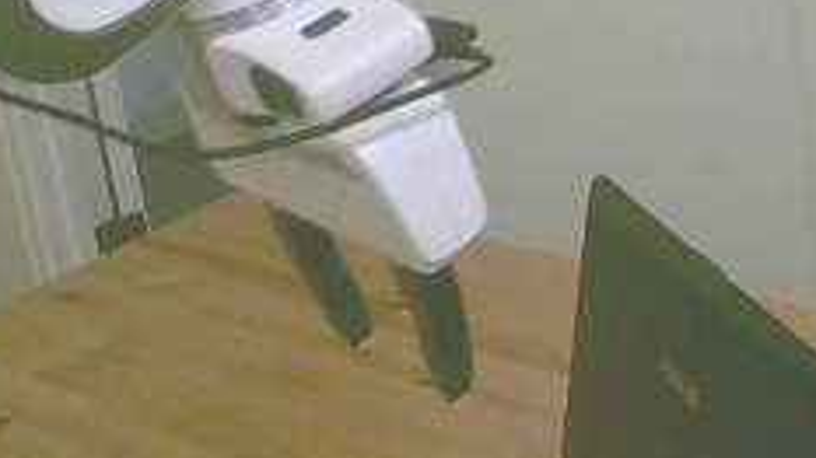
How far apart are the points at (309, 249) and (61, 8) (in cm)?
24.3
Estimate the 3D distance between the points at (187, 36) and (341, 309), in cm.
20.1
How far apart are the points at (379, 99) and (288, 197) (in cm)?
11.7
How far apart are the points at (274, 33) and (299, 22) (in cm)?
1.1
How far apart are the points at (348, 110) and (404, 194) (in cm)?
4.2
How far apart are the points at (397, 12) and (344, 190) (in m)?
0.085
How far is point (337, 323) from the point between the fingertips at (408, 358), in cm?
4.5
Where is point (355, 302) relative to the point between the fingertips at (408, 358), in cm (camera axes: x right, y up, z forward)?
-2.9, 2.3, 2.6
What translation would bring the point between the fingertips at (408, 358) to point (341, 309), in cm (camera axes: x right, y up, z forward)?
-3.5, 2.1, 2.1
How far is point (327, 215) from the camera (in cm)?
63.6
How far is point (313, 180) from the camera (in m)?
0.629
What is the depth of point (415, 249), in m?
0.577
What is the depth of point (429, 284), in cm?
62.7
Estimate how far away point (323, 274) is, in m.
0.711
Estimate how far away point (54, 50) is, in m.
0.509
